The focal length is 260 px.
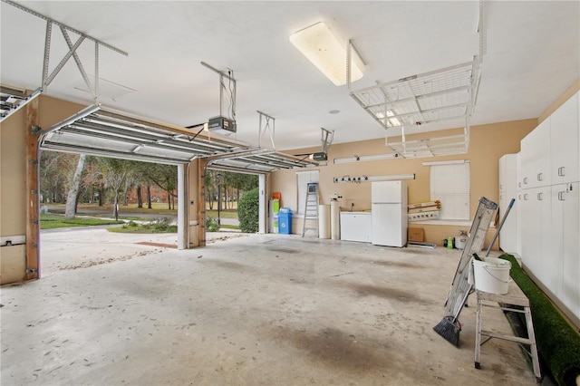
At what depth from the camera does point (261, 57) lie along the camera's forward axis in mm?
3127

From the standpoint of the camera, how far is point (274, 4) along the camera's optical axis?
7.39ft

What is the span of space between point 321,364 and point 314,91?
3.69m

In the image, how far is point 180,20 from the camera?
246 cm

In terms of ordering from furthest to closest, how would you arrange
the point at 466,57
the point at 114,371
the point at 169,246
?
the point at 169,246, the point at 466,57, the point at 114,371

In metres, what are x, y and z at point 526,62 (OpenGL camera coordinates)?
(3.00, 1.66, -3.26)

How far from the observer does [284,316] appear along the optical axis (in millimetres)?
2930

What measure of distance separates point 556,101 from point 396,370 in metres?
5.50

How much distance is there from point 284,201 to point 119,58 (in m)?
7.17

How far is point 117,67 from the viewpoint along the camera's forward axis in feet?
11.0

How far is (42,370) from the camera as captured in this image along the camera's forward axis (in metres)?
2.04

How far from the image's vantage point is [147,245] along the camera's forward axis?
7.68 metres

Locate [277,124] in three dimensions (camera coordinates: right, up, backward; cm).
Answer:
(-29, 162, -609)

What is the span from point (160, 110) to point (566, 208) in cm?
607

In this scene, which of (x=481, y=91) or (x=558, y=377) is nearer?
(x=558, y=377)

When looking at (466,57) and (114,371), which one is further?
(466,57)

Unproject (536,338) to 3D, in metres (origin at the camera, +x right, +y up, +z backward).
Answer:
(2.04, -1.20, -2.13)

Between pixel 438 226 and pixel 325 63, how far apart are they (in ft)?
19.1

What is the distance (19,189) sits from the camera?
4129 mm

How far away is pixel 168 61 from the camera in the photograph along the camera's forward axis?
3.21 m

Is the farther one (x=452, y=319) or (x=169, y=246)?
(x=169, y=246)

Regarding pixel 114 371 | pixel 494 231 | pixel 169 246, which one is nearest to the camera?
pixel 114 371

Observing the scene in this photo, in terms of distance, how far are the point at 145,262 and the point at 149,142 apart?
2540 mm
